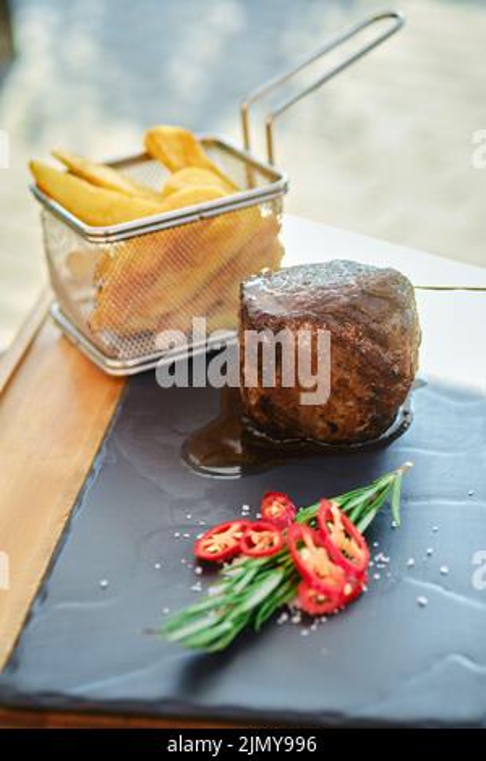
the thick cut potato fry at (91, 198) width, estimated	1.5 centimetres
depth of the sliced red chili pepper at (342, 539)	57.3 centimetres
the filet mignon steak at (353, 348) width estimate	6.8 centimetres
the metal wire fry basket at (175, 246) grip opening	8.3 centimetres
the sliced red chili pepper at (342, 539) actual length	2.8 centimetres
